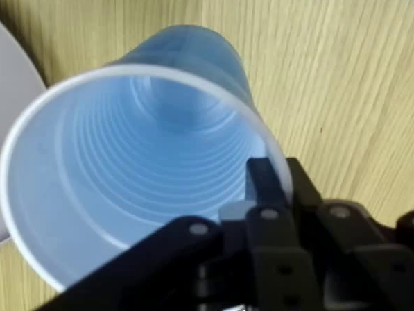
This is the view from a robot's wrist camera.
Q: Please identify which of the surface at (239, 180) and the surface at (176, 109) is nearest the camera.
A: The surface at (239, 180) is closer.
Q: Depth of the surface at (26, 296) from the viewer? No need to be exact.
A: About 46 cm from the camera.
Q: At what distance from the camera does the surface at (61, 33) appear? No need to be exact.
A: Looks like 32 cm.
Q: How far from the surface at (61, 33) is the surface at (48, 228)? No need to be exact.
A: Around 18 cm, point to point.
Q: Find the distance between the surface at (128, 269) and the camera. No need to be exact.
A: I'd estimate 11 cm.
